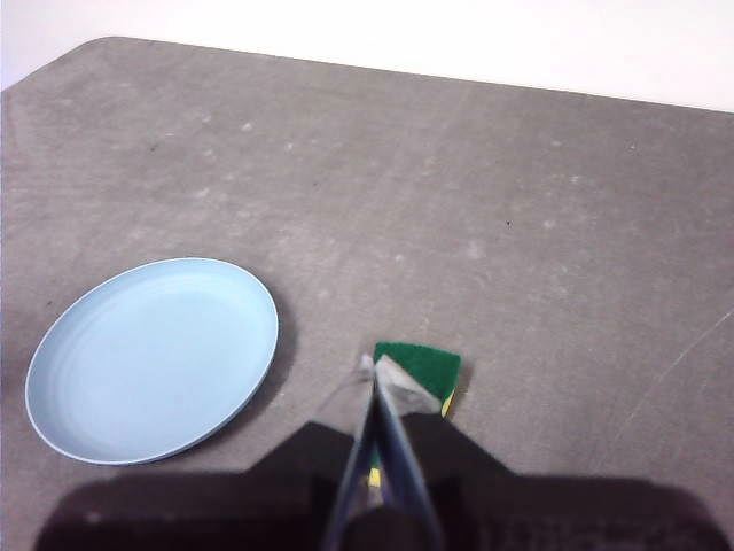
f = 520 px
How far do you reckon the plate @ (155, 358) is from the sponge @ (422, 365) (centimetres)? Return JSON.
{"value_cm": 22.8}
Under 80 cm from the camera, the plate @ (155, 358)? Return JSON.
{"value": true}
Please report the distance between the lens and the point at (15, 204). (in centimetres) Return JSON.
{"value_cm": 60.7}
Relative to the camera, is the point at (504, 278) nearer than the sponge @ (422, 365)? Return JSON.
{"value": false}
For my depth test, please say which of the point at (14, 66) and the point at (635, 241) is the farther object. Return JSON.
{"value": "point at (14, 66)"}
